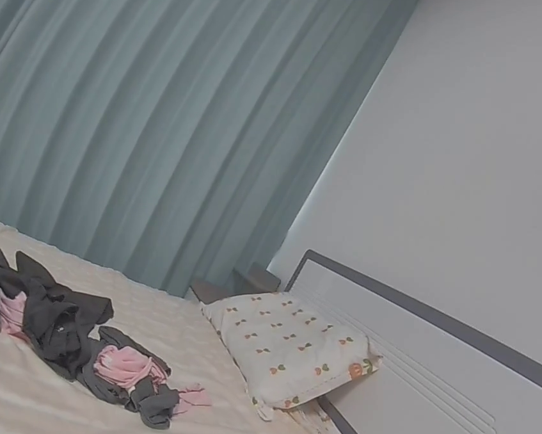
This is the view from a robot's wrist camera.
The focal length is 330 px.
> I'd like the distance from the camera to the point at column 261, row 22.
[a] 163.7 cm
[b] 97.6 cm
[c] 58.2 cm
a
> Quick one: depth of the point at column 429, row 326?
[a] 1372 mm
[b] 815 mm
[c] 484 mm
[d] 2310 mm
b
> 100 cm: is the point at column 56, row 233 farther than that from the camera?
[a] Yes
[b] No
a
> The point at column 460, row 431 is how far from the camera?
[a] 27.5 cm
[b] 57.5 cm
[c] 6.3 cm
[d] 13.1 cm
b
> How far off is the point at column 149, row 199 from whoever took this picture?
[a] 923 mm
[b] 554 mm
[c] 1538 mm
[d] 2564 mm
c
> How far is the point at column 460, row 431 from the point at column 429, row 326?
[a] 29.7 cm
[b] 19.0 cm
a
